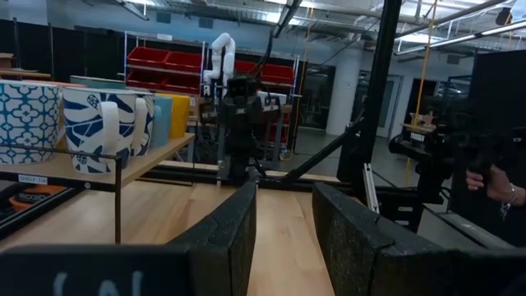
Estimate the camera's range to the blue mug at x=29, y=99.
About 13.1 inches.
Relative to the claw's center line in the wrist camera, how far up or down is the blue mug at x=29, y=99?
0.1 inches up.
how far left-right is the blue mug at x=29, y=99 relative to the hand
12.1 inches to the left.
